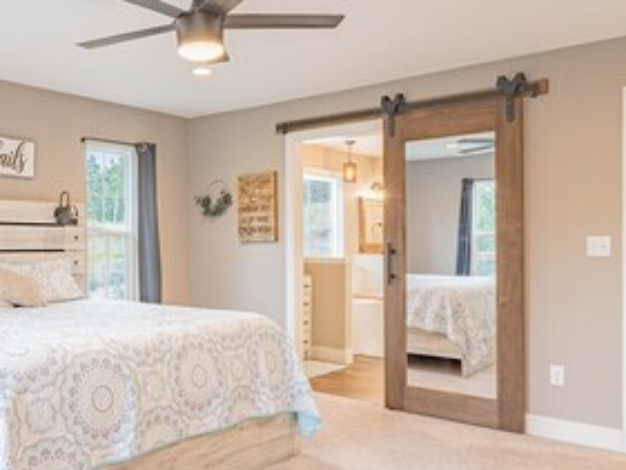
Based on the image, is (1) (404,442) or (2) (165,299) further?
(2) (165,299)

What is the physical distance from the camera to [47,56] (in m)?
4.01

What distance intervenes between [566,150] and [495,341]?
4.28 ft

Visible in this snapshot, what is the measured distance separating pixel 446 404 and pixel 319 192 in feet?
11.3

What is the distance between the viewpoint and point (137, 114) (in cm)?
571

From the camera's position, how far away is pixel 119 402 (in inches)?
104

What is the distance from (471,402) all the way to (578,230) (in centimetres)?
132

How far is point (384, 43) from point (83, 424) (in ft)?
9.39

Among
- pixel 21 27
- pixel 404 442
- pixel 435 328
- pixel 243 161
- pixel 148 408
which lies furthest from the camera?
pixel 243 161

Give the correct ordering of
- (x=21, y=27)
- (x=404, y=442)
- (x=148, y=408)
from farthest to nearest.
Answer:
(x=404, y=442) → (x=21, y=27) → (x=148, y=408)

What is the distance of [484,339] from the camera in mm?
4750

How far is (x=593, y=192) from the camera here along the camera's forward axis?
4.36 metres

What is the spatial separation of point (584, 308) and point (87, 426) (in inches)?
125

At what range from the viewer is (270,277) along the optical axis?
5802 millimetres

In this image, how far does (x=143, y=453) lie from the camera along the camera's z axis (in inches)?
107

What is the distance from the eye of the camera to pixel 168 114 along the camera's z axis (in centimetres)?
603

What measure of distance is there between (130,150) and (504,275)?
10.6 feet

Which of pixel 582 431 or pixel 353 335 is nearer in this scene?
pixel 582 431

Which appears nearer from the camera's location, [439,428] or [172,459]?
[172,459]

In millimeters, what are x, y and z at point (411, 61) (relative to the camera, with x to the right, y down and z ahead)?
(607, -1160, 4577)

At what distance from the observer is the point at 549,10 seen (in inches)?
146

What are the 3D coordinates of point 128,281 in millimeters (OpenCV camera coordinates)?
(-1691, 424, 5689)

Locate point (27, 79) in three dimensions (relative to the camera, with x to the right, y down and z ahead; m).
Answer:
(-2.13, -1.16, 4.56)
